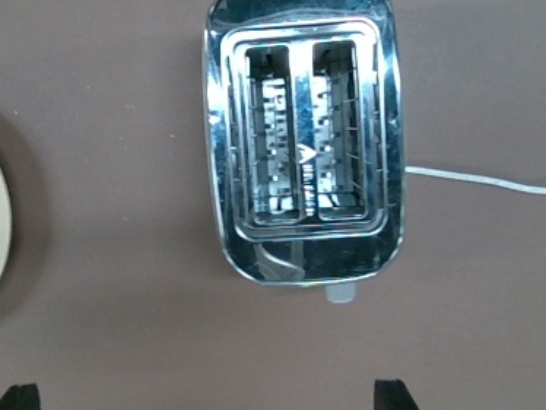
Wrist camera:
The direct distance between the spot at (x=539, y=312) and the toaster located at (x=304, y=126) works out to 15.1 inches.
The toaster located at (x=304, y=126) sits 17.6 inches from the camera.
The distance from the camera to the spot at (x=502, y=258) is 25.1 inches.
